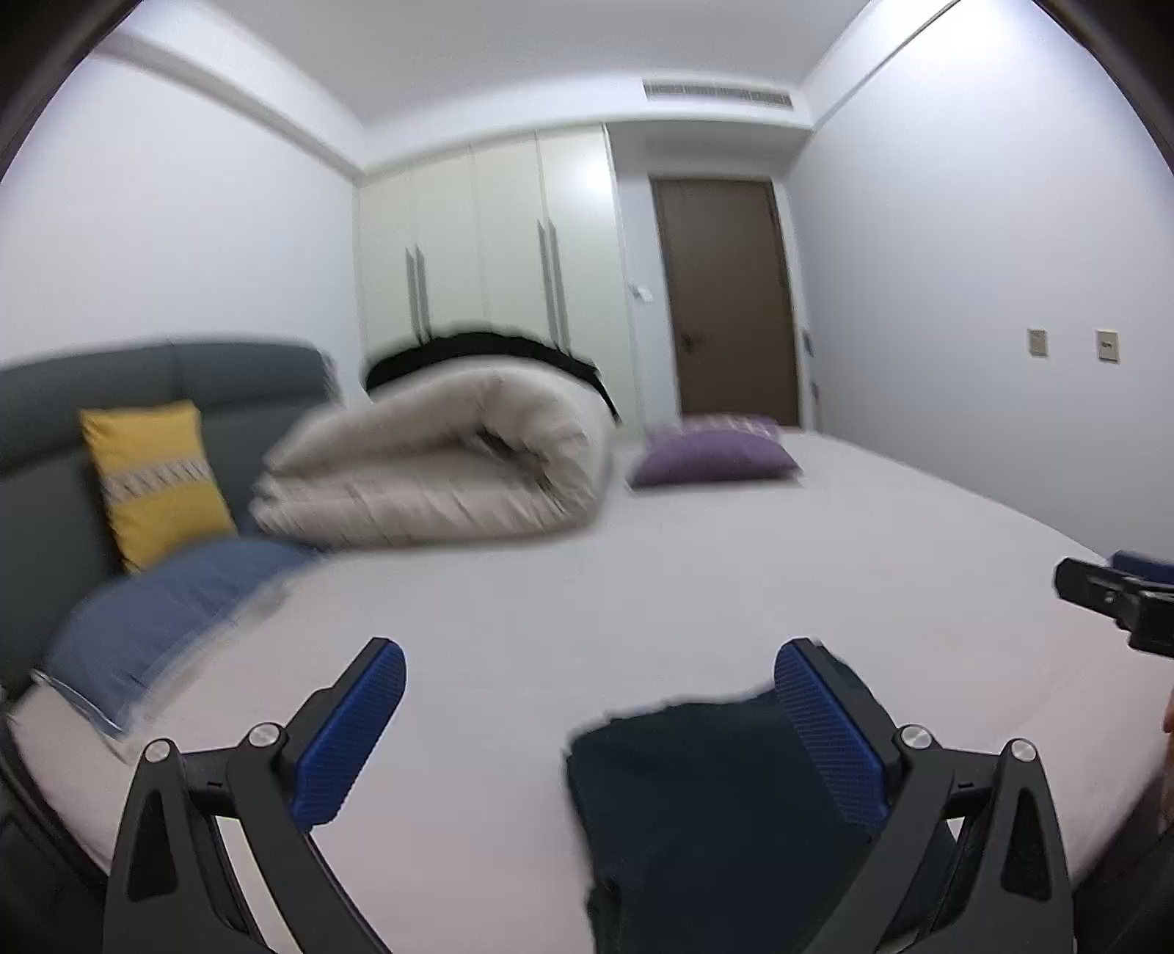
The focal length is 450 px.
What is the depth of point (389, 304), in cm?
261.5
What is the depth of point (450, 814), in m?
0.30
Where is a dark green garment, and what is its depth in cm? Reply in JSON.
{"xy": [719, 842], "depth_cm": 22.6}
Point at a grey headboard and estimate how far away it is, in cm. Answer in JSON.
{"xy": [250, 389], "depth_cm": 131.6}
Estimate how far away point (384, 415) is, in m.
1.01
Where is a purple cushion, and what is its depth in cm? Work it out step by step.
Position in the image: (731, 448)
Opposite edges: (644, 455), (782, 446)
Size in the image = √((782 - 644)² + (455 - 446)²) = 138 px
Physical size ≈ 35.5 cm
Distance = focal length · physical size / size in the image = 450 · 35.5 / 138 = 115.8 cm
